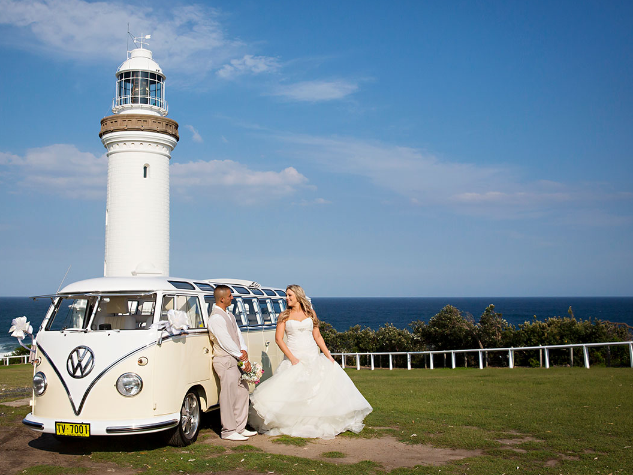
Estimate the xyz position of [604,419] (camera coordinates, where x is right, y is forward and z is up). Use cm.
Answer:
(490, 970, -310)

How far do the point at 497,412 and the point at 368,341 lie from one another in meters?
28.3

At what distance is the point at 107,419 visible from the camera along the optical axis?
7678 millimetres

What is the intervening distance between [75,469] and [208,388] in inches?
101

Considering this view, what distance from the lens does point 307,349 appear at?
9632mm

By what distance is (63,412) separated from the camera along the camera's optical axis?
7.79m

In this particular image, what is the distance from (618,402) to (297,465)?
24.1 feet

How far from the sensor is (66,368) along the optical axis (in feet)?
25.8

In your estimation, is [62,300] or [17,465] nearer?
[17,465]

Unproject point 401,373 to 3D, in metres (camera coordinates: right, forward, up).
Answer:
(3.18, 21.19, -5.12)

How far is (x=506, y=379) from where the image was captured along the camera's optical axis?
16.1 m

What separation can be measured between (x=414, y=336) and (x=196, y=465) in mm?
31296

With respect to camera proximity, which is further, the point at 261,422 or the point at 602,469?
the point at 261,422

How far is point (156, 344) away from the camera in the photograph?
787 cm

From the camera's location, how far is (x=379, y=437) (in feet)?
29.5

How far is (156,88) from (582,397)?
21430 millimetres

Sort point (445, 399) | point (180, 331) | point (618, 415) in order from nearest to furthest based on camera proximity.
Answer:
point (180, 331), point (618, 415), point (445, 399)

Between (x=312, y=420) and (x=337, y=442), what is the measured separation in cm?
62

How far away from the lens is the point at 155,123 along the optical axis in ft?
79.6

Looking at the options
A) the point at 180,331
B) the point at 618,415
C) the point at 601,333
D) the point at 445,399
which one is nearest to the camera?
the point at 180,331

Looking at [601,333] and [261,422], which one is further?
[601,333]

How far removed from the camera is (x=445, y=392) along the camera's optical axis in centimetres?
1390

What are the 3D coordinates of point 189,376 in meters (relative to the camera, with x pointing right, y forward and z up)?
(-1.96, 8.63, -2.14)
